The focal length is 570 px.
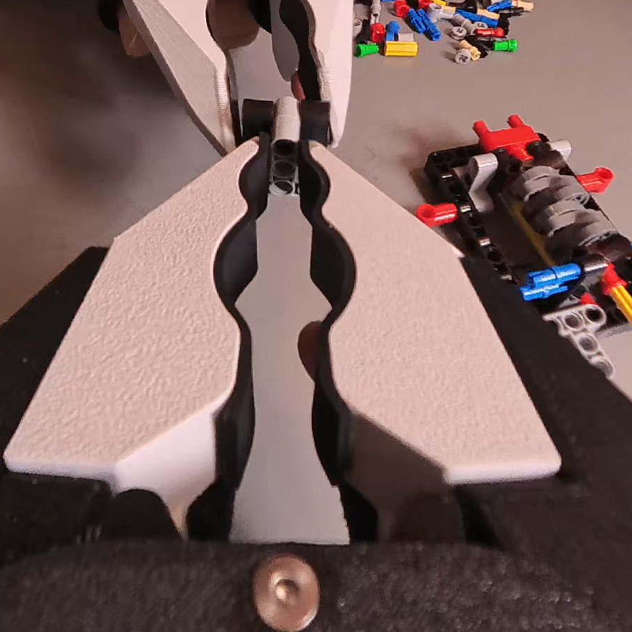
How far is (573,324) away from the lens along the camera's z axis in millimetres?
195

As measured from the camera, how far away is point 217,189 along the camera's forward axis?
4.23 inches

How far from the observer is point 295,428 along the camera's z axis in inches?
7.28

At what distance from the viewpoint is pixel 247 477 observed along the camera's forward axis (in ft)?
0.58

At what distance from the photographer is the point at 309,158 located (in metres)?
0.12

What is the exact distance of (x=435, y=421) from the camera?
0.241 ft

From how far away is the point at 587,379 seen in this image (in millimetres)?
79

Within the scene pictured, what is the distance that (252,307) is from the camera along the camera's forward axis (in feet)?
0.66
